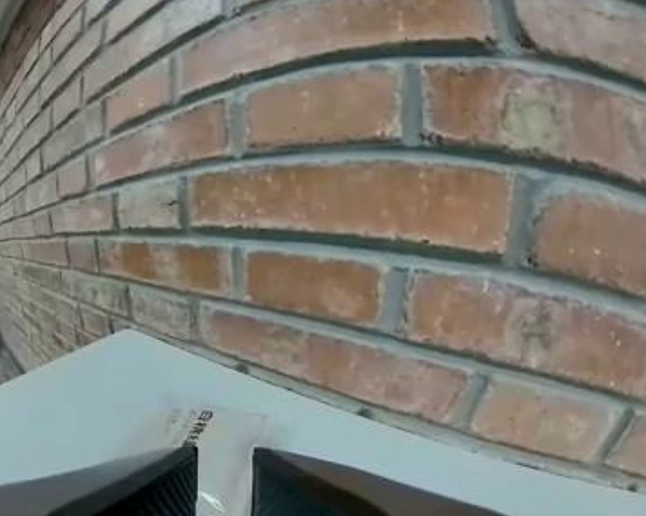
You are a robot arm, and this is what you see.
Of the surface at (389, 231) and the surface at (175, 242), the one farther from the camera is the surface at (175, 242).
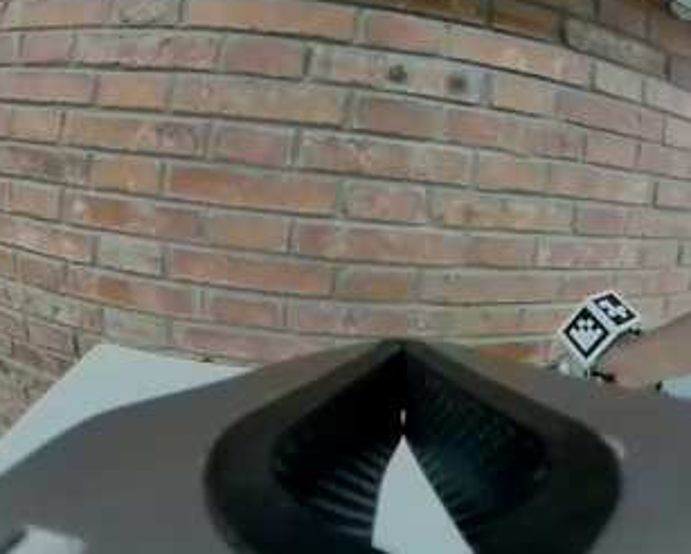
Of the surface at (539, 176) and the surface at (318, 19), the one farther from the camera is the surface at (539, 176).
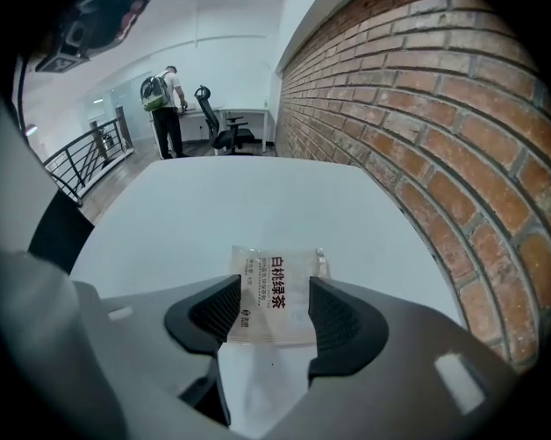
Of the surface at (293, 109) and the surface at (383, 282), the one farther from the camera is the surface at (293, 109).
